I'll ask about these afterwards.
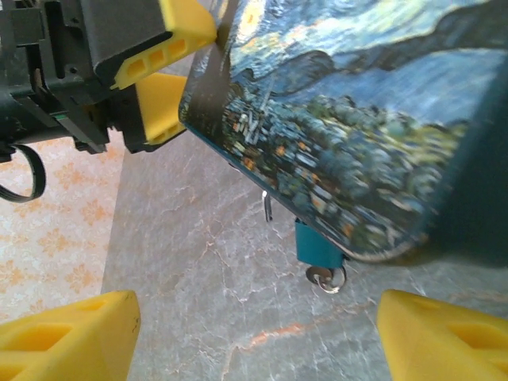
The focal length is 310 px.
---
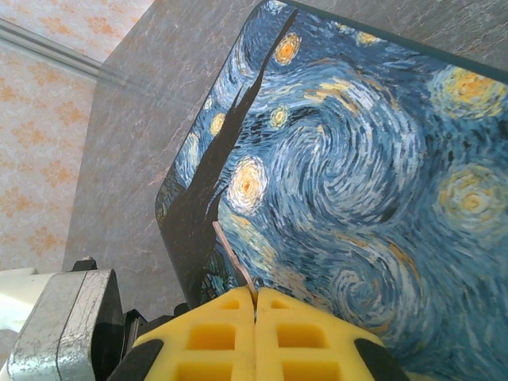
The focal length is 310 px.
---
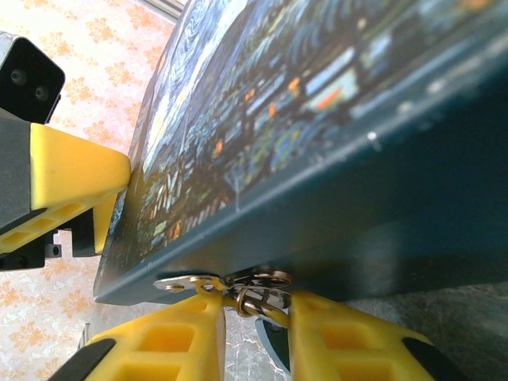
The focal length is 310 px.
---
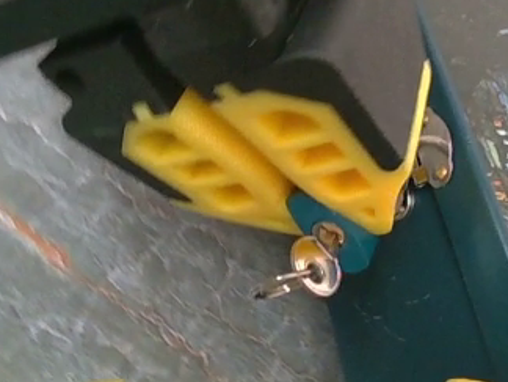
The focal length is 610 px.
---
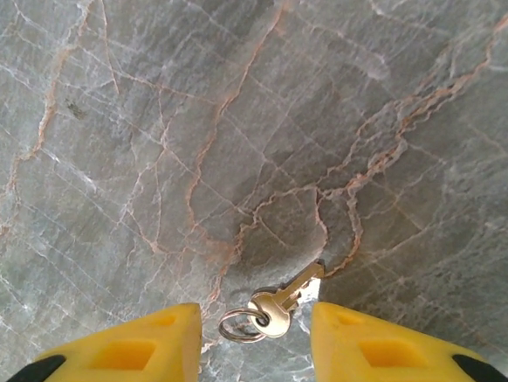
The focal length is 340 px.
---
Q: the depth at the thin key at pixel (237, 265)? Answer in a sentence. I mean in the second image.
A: In camera coordinates, the thin key at pixel (237, 265) has a depth of 0.115 m.
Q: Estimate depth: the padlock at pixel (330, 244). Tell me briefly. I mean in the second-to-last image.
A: The depth of the padlock at pixel (330, 244) is 0.144 m.
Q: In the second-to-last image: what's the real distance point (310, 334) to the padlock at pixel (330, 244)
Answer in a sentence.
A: Point (310, 334) and the padlock at pixel (330, 244) sit about 0.077 m from each other.
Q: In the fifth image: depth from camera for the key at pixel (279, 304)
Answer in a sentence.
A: Judging by eye, the key at pixel (279, 304) is 0.100 m from the camera.
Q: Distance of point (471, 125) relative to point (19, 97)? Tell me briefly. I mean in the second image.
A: distance from point (19, 97) to point (471, 125) is roughly 0.801 m
